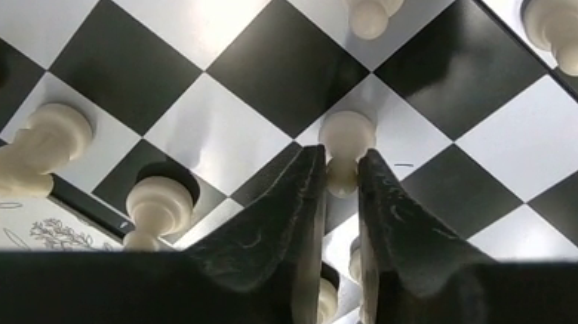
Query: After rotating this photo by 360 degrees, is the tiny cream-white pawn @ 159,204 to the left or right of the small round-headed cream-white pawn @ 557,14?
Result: Left.
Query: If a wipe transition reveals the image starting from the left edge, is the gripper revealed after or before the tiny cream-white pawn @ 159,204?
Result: After.
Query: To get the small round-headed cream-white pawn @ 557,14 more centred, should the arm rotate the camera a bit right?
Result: Yes.
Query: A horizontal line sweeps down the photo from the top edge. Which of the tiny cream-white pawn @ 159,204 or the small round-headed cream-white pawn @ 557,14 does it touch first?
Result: The small round-headed cream-white pawn.
